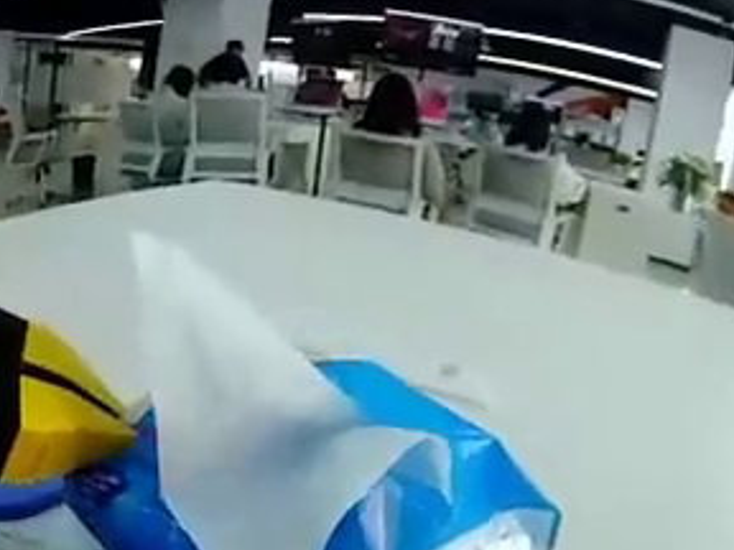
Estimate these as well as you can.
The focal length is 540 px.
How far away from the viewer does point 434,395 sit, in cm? 38.3 centimeters.
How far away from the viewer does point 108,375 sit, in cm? 34.2 centimeters.
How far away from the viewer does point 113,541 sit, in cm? 12.7 centimeters.
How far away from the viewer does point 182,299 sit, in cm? 14.7 centimeters.
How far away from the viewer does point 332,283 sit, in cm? 59.3 centimeters.
